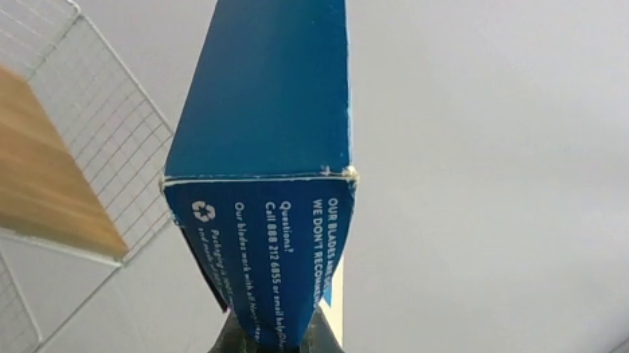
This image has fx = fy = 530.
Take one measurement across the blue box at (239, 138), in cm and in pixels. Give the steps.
Real span: about 3.1 cm
Edges: (175, 138), (348, 138)
Span in pixels = 348 - 175 = 173 px
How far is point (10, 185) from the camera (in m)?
0.277
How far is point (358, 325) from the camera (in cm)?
65.1
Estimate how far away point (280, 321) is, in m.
0.111
